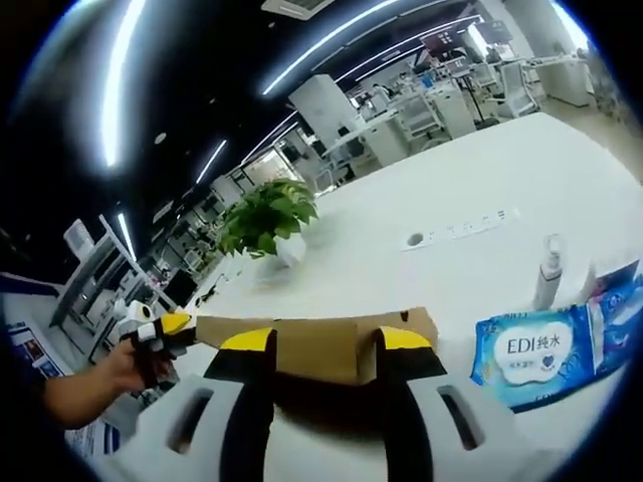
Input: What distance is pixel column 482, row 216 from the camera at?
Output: 0.359 m
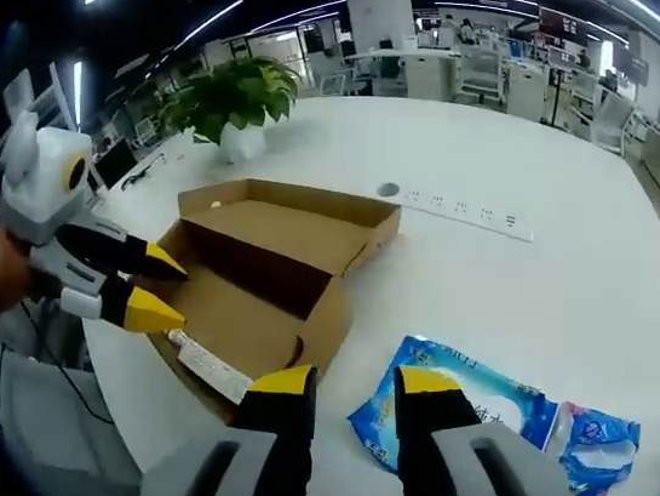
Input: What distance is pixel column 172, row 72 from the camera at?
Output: 4.380 m
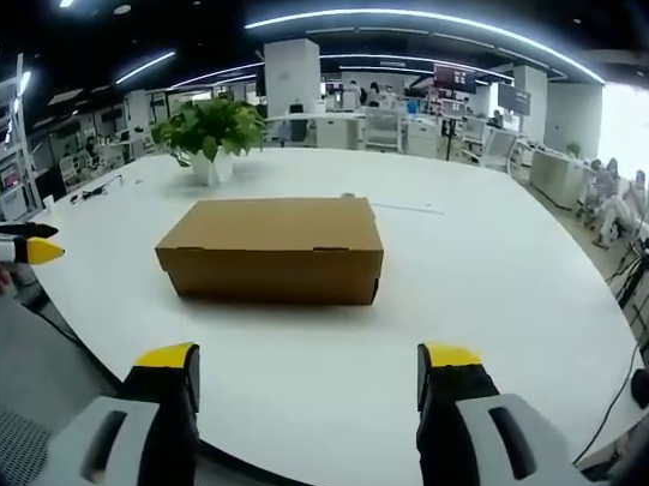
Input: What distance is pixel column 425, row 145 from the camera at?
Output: 2.823 m
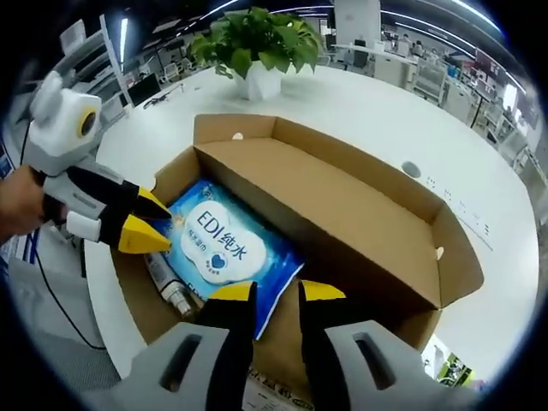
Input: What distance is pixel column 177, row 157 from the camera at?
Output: 0.190 m
